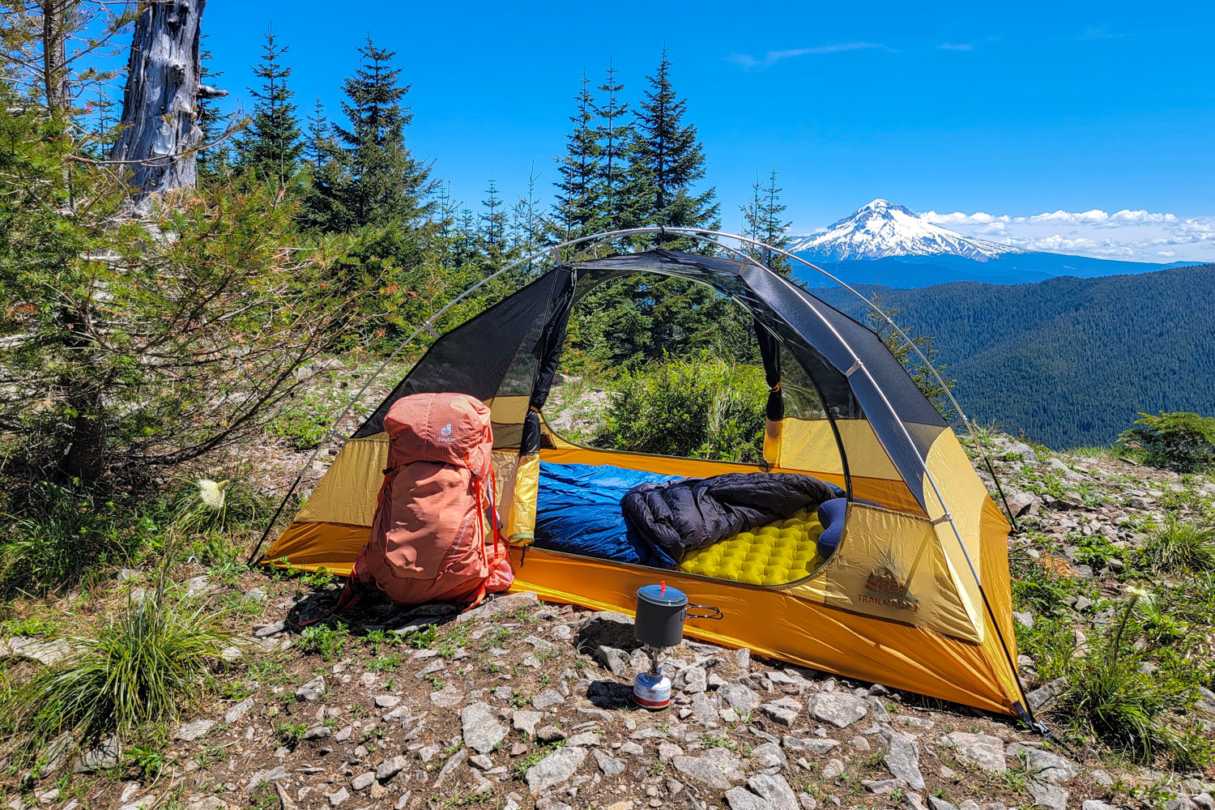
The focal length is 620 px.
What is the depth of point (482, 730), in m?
2.848
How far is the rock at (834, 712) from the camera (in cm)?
312.9
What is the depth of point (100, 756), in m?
2.713
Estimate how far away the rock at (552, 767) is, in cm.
260.2
